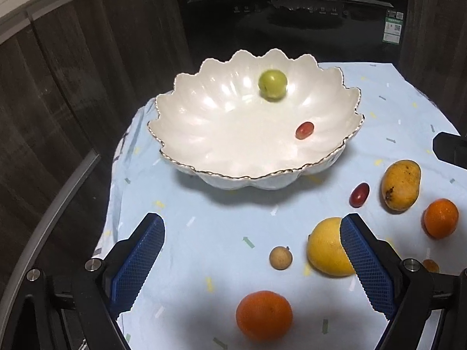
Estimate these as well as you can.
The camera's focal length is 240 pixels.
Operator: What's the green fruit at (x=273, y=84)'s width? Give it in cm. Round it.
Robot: 5 centimeters
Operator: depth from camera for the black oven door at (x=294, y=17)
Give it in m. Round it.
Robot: 0.51 meters
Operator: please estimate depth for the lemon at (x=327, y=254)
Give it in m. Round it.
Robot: 0.18 meters
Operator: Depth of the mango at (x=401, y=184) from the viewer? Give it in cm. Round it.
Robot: 22 centimeters
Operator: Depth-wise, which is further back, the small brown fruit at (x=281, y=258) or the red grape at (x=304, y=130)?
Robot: the red grape
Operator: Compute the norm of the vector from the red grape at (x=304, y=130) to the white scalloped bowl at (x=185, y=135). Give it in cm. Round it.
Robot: 17 centimeters
